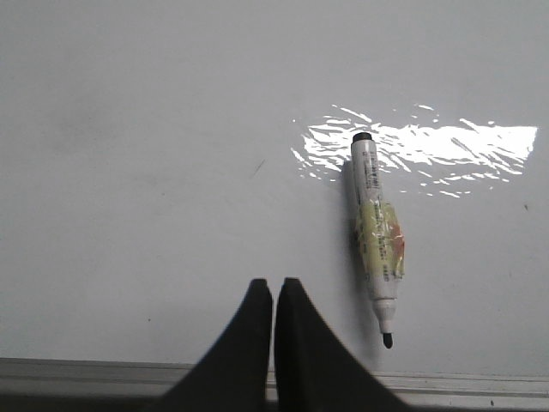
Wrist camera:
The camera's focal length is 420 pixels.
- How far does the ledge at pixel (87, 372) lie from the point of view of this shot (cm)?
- 23.7 cm
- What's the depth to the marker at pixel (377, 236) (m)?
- 0.246 m
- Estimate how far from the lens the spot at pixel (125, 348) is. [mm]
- 245 mm
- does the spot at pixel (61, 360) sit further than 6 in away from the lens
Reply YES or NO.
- YES
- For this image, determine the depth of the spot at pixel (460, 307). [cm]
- 25.6 cm
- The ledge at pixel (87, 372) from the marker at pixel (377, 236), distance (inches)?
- 7.1 in
